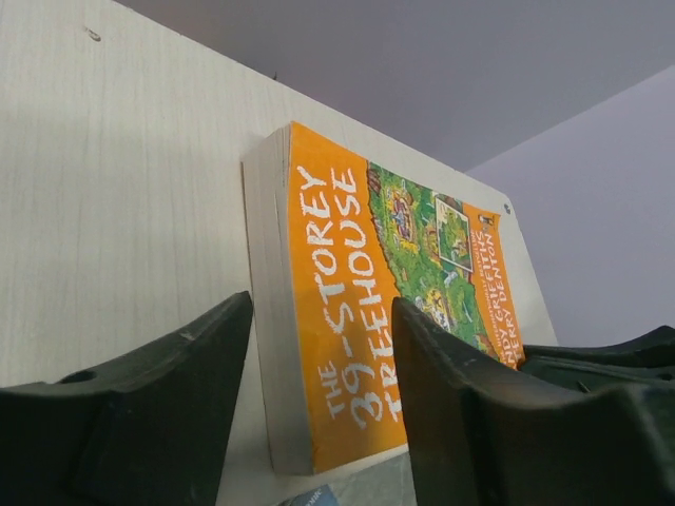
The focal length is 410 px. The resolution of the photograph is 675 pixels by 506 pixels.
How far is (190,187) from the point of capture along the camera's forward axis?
0.162 metres

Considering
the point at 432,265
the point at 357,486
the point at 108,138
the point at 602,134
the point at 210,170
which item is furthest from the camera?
the point at 602,134

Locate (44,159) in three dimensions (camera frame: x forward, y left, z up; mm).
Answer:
(127, 91, 30)

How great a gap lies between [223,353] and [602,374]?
23.8cm

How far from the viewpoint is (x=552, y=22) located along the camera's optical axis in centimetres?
52.3

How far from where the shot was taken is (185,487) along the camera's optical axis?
0.088m

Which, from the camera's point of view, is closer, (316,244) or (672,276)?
(316,244)

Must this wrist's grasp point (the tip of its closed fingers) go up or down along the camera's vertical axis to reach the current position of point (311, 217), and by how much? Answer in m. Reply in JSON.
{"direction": "up", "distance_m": 0.033}

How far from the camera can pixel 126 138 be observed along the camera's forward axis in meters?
0.149

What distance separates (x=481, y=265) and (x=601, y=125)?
0.648 m

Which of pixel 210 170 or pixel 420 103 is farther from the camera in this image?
pixel 420 103

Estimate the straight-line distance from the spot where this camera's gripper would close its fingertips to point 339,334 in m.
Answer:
0.016

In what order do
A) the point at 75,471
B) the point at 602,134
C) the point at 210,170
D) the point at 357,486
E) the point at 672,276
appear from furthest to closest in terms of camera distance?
the point at 602,134
the point at 672,276
the point at 357,486
the point at 210,170
the point at 75,471

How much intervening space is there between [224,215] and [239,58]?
0.401 metres

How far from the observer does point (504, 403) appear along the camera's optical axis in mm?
53

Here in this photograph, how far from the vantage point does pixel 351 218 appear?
18.2 centimetres

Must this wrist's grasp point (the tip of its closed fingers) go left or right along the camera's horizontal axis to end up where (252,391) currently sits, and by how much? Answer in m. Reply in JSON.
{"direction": "left", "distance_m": 0.025}

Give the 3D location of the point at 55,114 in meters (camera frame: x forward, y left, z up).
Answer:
(0.134, 0.092, 0.046)

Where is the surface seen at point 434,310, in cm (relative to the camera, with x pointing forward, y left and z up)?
(21.2, -5.0, -2.8)

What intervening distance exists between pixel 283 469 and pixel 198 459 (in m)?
0.056

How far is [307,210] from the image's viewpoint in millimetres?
163

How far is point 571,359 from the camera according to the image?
0.263m

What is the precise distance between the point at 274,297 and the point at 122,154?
75mm

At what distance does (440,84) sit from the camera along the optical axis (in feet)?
1.995

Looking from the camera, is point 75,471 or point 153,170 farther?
point 153,170

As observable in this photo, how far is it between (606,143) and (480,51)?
34.6 cm

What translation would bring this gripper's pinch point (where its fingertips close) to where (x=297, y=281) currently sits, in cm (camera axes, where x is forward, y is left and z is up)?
(0.0, 0.8, 0.8)
